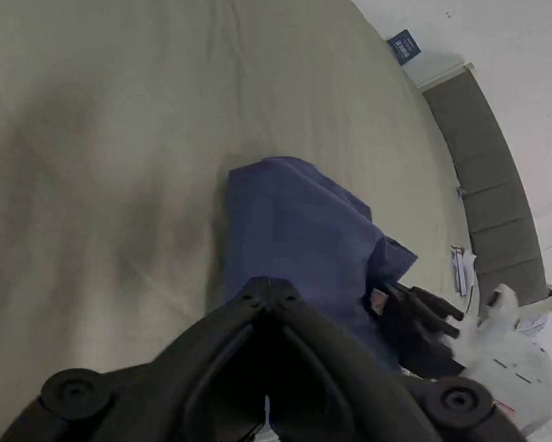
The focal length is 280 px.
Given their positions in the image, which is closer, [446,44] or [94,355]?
[94,355]

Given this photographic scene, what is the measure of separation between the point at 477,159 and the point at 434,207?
0.562 metres

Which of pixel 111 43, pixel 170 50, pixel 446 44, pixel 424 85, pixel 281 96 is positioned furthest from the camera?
pixel 424 85

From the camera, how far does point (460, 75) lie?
3.481 ft

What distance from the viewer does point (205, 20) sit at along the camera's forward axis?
0.679ft

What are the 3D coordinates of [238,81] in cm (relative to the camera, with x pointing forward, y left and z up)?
(22.5, 3.4, 12.3)

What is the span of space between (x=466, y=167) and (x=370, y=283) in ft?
3.419

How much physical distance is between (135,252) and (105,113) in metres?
0.082

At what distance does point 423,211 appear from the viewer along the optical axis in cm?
57.5

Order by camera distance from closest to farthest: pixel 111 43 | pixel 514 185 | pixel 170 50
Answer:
pixel 111 43, pixel 170 50, pixel 514 185

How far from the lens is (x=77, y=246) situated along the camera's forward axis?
0.118m

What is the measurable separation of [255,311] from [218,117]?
16.1 cm

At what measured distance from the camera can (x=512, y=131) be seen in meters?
1.489

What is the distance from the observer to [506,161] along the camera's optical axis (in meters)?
0.866

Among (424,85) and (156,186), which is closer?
(156,186)

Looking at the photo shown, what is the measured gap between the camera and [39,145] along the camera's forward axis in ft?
0.346

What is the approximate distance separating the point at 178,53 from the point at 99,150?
4.19 inches

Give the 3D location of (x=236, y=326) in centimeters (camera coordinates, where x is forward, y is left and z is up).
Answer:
(8.2, 1.2, -3.3)

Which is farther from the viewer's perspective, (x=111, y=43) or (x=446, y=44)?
(x=446, y=44)

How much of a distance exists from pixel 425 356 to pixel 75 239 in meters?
0.261

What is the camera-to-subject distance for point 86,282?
4.68 inches

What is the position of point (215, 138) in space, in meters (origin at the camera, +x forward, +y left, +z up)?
(0.196, 0.045, 0.060)

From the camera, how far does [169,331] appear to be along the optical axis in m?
0.147
